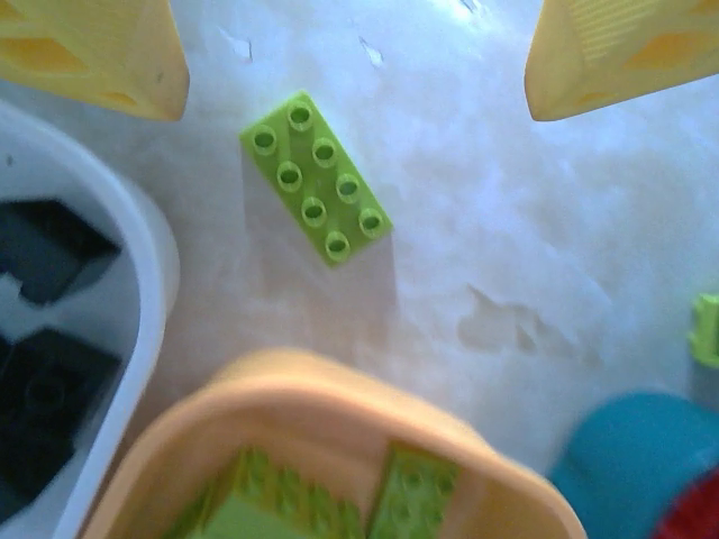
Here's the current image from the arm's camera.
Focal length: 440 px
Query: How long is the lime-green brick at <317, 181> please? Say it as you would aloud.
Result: six centimetres
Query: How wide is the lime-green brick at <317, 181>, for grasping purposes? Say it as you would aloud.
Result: three centimetres
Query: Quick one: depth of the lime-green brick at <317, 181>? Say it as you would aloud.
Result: seventeen centimetres
